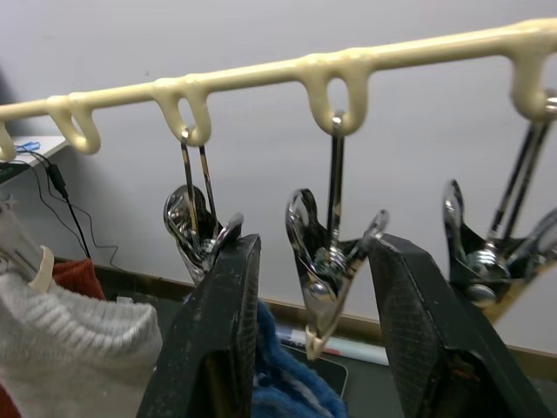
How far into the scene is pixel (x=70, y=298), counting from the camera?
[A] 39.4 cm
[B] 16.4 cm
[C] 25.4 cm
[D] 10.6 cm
[B]
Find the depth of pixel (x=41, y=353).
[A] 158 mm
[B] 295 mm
[A]
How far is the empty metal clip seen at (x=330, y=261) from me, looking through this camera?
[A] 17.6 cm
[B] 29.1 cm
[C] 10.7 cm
[C]
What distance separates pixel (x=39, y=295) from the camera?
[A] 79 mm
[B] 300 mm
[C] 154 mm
[C]
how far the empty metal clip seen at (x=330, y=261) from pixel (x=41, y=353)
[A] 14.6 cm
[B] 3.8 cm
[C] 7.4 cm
[A]
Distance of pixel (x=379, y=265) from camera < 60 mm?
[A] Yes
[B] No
[B]
